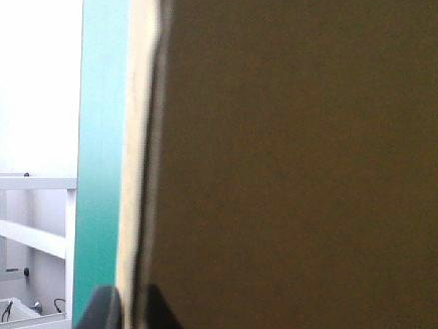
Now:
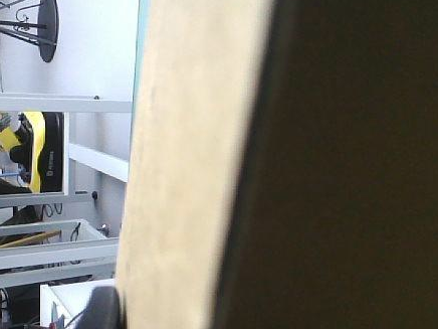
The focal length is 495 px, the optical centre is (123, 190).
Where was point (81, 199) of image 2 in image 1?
[12, 277]
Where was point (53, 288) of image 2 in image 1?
out of view
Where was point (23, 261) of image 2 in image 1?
out of view
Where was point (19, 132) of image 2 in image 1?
out of view
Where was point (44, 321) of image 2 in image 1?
out of view
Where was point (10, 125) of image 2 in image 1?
out of view
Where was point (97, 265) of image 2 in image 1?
out of view
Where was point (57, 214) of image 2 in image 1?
out of view
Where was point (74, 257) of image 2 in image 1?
out of view
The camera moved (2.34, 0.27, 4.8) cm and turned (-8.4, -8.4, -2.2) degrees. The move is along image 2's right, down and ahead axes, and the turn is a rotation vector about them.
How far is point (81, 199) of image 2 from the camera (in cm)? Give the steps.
In image 1: (12, 277)
Lens distortion: small
With the camera's turn undone = (12, 277) rotated by (8.4, 8.4, 2.2) degrees = (86, 200)
Disparity in x = 86 - 81 = 5 px, too small to triangulate
Depth by eye ≈ 286.2 cm
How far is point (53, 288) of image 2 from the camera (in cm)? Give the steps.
In image 1: out of view, so can't triangulate
Depth by eye ≈ 176.6 cm
